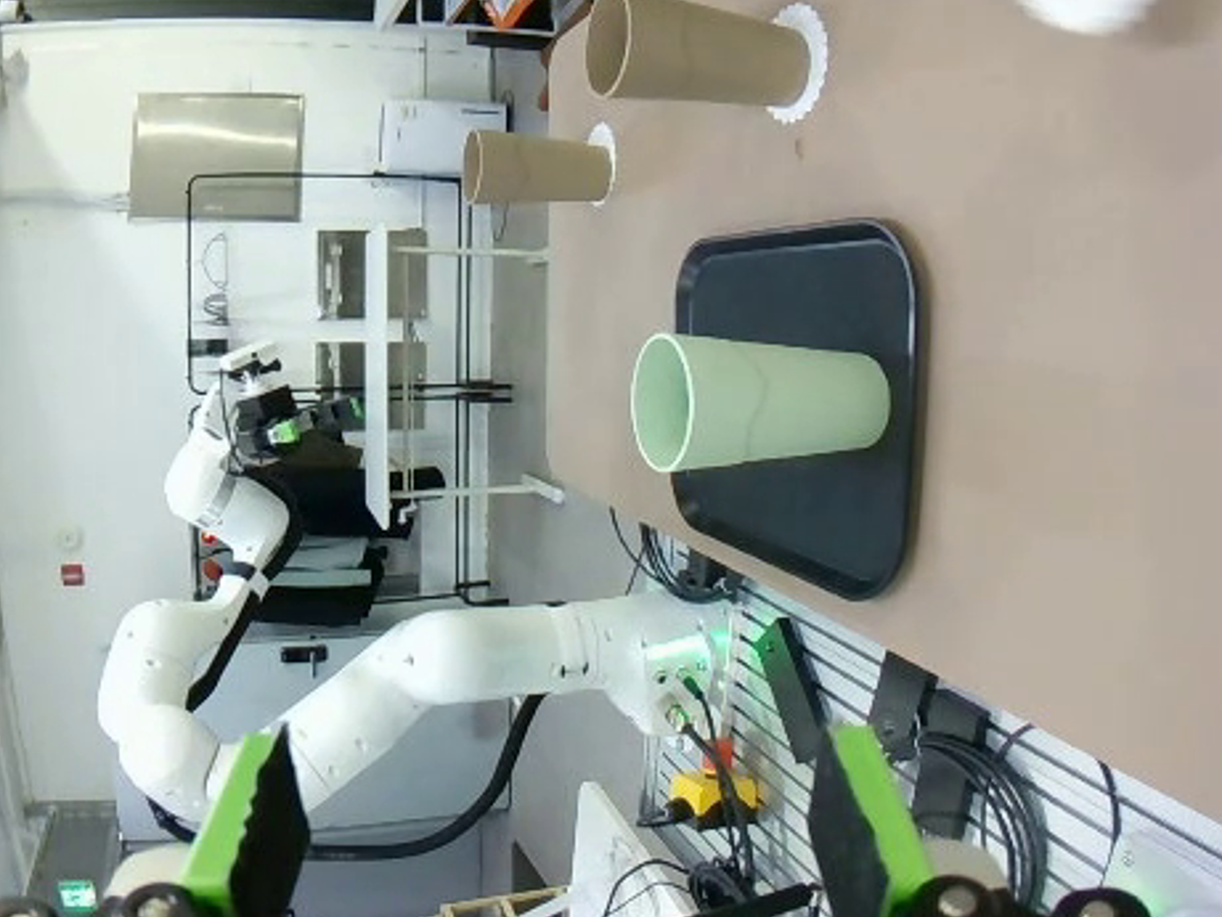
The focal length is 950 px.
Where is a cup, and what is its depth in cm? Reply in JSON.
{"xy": [714, 404], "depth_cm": 55.2}
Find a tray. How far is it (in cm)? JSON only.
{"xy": [825, 518], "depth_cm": 68.1}
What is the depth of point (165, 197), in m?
4.110
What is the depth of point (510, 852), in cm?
468.1
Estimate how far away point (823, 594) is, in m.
0.695
